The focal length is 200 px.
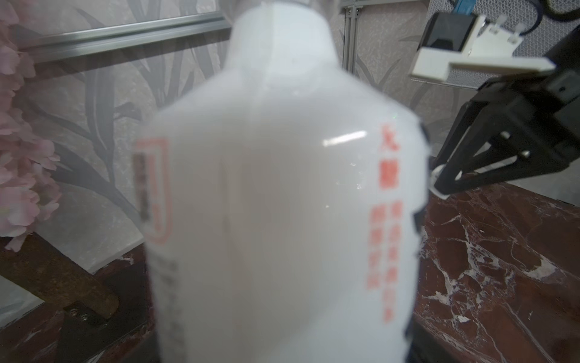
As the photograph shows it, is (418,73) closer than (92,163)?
Yes

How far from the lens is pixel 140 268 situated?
1.475 feet

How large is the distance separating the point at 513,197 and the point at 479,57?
517 millimetres

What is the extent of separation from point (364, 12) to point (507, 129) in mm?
695

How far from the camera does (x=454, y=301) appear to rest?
34.2 cm

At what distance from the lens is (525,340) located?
297 millimetres

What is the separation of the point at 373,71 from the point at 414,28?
159 millimetres

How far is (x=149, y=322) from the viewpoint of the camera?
367 millimetres

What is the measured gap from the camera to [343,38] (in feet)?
2.367

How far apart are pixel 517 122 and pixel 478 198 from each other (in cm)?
45.2

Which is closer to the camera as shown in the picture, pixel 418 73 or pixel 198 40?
pixel 418 73

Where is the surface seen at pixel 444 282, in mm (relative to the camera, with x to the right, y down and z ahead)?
(279, 171, 365)

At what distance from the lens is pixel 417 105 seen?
67.4cm

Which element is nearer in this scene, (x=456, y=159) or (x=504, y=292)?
(x=456, y=159)

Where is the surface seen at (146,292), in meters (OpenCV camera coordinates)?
(-0.287, 0.212, 0.408)

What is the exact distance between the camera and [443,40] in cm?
16.8

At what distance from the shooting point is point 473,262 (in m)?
0.386

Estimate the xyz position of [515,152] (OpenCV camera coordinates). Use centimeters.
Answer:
(18.9, -2.2, 17.0)

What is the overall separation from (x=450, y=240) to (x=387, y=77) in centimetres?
53.2

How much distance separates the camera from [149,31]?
14.54 inches

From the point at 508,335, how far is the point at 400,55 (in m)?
0.681

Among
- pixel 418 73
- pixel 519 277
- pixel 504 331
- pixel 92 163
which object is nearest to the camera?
pixel 418 73

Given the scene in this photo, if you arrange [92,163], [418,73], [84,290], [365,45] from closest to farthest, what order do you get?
1. [418,73]
2. [84,290]
3. [92,163]
4. [365,45]
